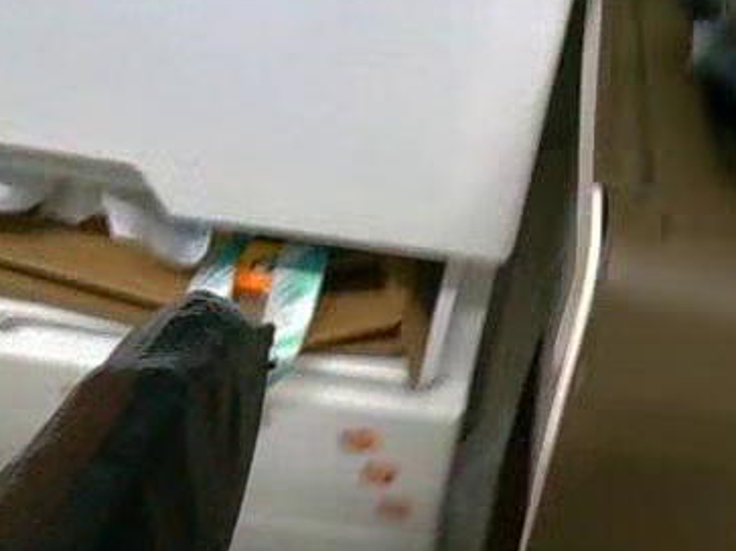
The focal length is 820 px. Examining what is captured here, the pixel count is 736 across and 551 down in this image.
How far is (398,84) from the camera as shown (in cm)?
29.3

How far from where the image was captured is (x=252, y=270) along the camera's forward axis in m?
0.417

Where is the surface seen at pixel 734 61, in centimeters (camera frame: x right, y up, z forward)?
(9.0, 5.3, 19.4)

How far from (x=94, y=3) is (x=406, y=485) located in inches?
13.13

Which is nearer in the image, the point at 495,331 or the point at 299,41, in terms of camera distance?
the point at 299,41

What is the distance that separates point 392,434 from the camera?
472 millimetres

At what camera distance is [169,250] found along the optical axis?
397 millimetres

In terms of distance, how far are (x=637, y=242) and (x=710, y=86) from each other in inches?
2.63

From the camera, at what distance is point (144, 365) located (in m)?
0.078

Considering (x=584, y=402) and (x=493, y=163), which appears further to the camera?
(x=493, y=163)

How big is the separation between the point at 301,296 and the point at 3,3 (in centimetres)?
17.8

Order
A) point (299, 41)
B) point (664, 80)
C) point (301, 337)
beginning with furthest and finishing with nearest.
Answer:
point (301, 337)
point (299, 41)
point (664, 80)

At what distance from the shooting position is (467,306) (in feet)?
1.363

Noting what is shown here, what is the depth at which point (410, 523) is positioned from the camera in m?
0.547

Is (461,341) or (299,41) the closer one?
(299,41)

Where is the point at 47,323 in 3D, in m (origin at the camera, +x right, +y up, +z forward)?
(-0.174, -0.027, 0.471)

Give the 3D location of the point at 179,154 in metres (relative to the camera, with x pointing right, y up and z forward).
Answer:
(-0.072, 0.046, 0.331)

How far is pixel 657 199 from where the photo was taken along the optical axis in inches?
6.58

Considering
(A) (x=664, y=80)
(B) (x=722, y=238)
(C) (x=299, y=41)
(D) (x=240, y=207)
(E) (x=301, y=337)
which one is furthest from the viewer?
(E) (x=301, y=337)

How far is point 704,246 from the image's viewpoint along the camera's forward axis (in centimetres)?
15.5

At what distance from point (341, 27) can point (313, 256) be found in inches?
5.90

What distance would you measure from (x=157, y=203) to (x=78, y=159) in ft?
0.127

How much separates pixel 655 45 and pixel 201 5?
0.495ft
